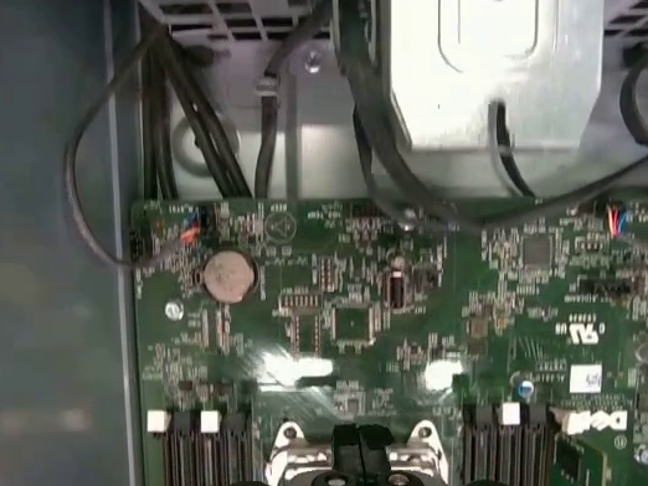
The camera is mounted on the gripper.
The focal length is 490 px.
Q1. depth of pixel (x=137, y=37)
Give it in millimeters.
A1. It's about 200 mm away.

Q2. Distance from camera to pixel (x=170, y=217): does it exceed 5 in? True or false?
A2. true

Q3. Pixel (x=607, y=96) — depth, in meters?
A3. Somewhere near 0.205 m.

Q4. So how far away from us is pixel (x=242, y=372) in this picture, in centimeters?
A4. It's 20.1 cm away.

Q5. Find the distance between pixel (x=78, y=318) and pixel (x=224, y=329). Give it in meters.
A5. Around 0.056 m.

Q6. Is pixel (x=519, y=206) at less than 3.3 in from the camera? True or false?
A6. false

